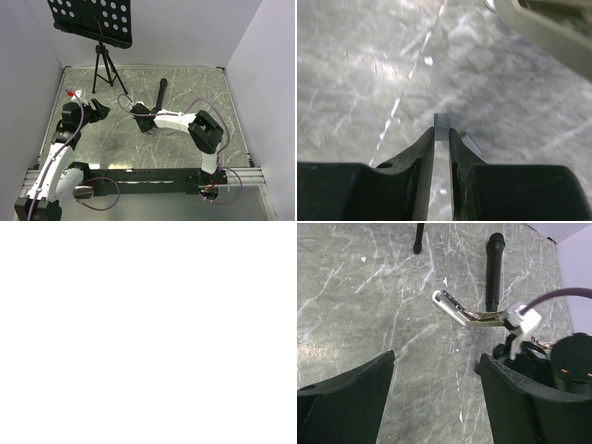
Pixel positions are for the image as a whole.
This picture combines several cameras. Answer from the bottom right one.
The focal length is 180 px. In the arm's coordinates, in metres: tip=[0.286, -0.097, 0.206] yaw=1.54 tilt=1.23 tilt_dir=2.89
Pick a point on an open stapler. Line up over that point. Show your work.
Open stapler: pixel (456, 313)
Spot straight below the gripper: (381, 370)
Gap right in the image: about 0.140 m
Gap up in the image: about 0.131 m
Image right, in the arm's axes = (cos(yaw), sin(yaw)) = (cos(1.54), sin(1.54)) = (0.031, 1.000)
Image up, in the arm's axes = (-sin(yaw), cos(yaw)) = (-1.000, 0.031)
Move = gap right * image right + gap up * image up = 0.140 * (0.031, 1.000) + 0.131 * (-1.000, 0.031) = (-0.127, 0.144) m
New position = tip + move = (0.286, -0.097) + (-0.127, 0.144) = (0.159, 0.047) m
Distance to move = sqrt((-0.127)^2 + 0.144^2) = 0.192 m
Lined up before the move (within 0.02 m)? 0.192 >= 0.02, so no
